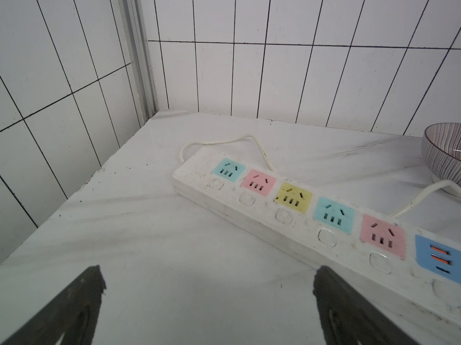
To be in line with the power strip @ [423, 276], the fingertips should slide eighteen centimetres right.
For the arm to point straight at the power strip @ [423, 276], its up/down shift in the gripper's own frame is seven centimetres down.
